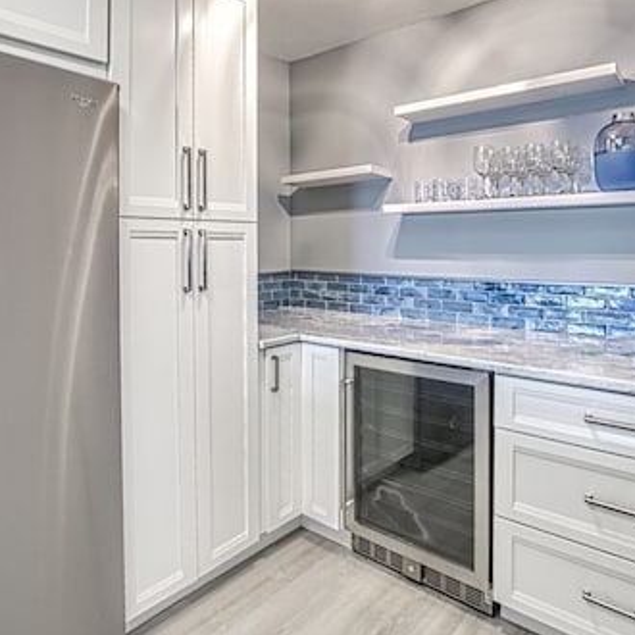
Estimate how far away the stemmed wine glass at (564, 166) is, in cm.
212.9
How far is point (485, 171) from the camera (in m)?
2.27
